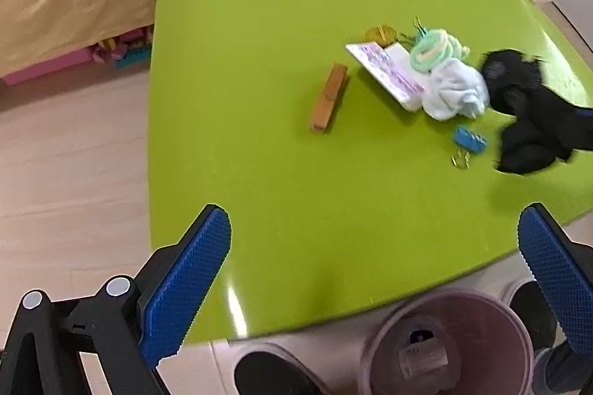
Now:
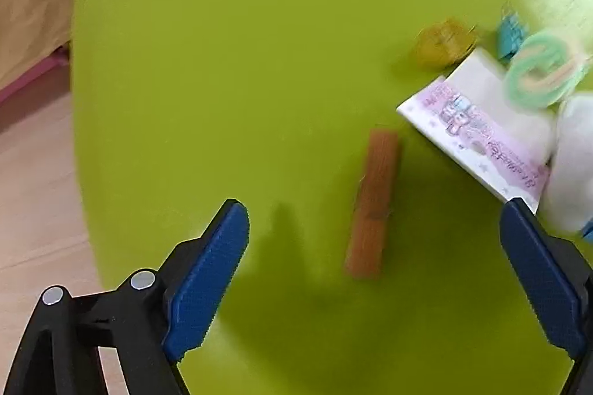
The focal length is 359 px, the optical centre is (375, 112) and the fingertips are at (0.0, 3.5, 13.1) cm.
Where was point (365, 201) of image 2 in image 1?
[325, 91]
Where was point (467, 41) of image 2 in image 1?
[394, 35]
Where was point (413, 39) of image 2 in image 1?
[363, 32]
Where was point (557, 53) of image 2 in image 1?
[437, 39]
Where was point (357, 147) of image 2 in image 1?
[325, 73]
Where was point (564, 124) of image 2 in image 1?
[437, 73]
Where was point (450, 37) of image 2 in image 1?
[384, 32]
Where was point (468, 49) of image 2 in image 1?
[393, 39]
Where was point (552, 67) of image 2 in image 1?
[433, 46]
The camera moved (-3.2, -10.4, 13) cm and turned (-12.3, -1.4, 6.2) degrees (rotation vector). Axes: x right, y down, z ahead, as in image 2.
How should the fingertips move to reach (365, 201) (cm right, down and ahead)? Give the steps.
In image 1: (325, 91)
Lens distortion: small
Without the rotation = (325, 91) rotated by (12.3, 1.4, -6.2) degrees = (326, 17)
Disparity in y = 17 - 201 = -184 px
Pixels from centre = 17 - 112 = -95 px
Depth = (focal length * move down - pixels from centre * move ahead) / disparity = (359 * (-10.4) - (-95) * 13) / (-184) = (-3733.6 - (-1235)) / (-184) = -2498.6 / (-184) = 13.6 cm
Right of the camera = (x - centre x) * depth / focal length = (365 - 375) * 13.6 / 359 = -0.4 cm
Down from the camera = (y - centre y) * depth / focal length = (201 - 112) * 13.6 / 359 = 3.4 cm
From the fingertips = (right, down, depth) - fingertips = (-0.4, 3.4, 13.6) - (0.0, 3.5, 13.1) = (-0.4, -0.1, 0.5) cm
Between the fingers? yes
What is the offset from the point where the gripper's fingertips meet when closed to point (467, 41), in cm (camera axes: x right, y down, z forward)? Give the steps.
In image 1: (394, 35)
Lens distortion: small
Without the rotation = (394, 35) rotated by (12.3, 1.4, -6.2) degrees = (391, -53)
Disparity in y = -53 - 41 = -94 px
Pixels from centre = -53 - 112 = -165 px
Depth = (focal length * move down - pixels from centre * move ahead) / disparity = (359 * (-10.4) - (-165) * 13) / (-94) = (-3733.6 - (-2145)) / (-94) = -1588.6 / (-94) = 16.9 cm
Right of the camera ≈ 4.5 cm
Down from the camera ≈ -3.5 cm
From the fingertips = (right, down, depth) - fingertips = (4.5, -3.5, 16.9) - (0.0, 3.5, 13.1) = (4.5, -7.0, 3.8) cm
Between the fingers? no
